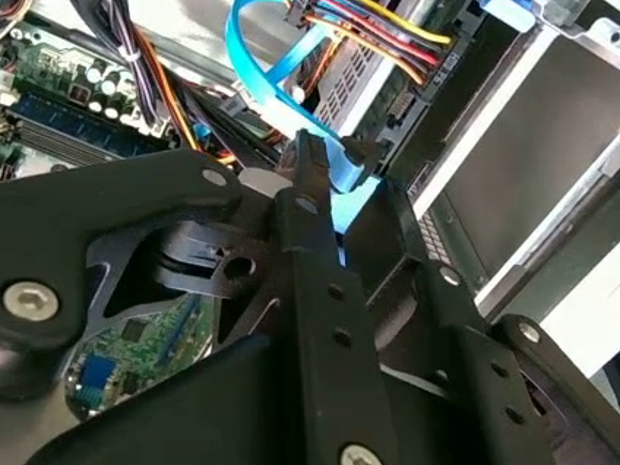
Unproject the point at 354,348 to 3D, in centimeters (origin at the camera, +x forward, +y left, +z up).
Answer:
(8.2, -0.6, -1.6)

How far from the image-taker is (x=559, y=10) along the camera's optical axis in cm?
18.1

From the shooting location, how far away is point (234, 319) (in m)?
0.111

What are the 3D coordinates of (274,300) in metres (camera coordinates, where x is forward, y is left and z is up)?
(0.096, 0.006, -0.011)

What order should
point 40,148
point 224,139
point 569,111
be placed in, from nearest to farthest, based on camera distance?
1. point 569,111
2. point 224,139
3. point 40,148

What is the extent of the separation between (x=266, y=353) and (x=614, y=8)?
0.499 ft

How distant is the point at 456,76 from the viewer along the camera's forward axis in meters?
0.194

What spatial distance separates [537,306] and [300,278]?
161 millimetres

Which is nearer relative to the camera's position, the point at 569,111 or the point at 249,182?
the point at 249,182

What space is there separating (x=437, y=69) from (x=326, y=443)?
0.144 meters

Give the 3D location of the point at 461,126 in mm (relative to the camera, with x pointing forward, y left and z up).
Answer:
(204, -53, 37)

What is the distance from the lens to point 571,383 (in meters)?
0.107

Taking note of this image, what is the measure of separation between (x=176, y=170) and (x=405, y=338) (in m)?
0.055

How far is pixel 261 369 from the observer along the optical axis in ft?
0.261

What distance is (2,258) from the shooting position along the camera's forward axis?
0.230 feet

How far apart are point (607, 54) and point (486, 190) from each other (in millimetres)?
105

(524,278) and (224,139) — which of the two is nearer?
(524,278)

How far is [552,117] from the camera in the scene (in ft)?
0.855

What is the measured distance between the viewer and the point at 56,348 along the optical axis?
65mm

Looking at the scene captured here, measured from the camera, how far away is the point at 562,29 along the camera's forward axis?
0.184 metres

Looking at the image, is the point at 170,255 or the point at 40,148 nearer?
the point at 170,255

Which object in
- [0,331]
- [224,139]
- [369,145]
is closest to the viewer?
[0,331]

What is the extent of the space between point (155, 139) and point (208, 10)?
7.8cm
